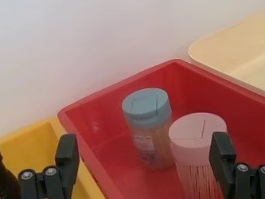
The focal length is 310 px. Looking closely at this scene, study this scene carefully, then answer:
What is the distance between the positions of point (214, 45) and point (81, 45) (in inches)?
8.09

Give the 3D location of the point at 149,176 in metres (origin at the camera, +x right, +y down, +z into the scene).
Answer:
(0.020, 0.091, 0.362)

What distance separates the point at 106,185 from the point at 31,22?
22.7 centimetres

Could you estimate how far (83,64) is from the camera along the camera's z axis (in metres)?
0.432

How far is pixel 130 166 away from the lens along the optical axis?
38.5 cm

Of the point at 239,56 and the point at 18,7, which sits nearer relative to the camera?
the point at 18,7

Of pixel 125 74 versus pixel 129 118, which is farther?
pixel 125 74

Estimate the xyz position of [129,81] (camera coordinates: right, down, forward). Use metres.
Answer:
(-0.004, -0.025, 0.447)

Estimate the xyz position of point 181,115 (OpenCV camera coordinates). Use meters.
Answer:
(0.070, 0.024, 0.453)

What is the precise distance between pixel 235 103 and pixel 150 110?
0.108 m

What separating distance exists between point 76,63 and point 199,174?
0.233 m

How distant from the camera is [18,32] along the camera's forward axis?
1.253 ft

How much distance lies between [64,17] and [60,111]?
0.390 ft

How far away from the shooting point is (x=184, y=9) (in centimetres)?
48.2

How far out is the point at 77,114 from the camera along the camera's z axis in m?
0.418

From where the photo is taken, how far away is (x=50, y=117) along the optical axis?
1.319ft

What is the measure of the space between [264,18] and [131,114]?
0.328m

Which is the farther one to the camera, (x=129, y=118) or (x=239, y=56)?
(x=239, y=56)

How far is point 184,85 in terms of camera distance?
0.455 metres

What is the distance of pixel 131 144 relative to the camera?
0.425 metres

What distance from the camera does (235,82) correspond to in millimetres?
373
